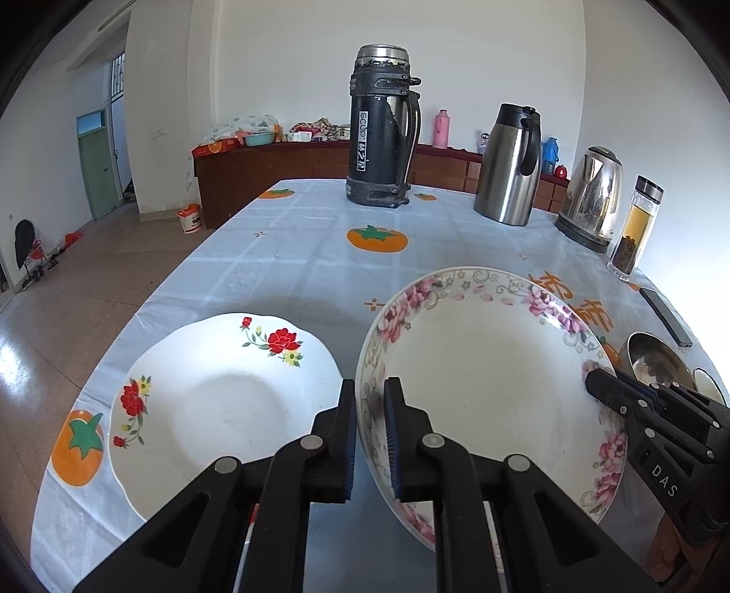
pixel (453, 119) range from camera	1939 millimeters
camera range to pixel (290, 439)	164 millimeters
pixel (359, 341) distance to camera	241 millimeters
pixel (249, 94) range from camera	1908 millimeters
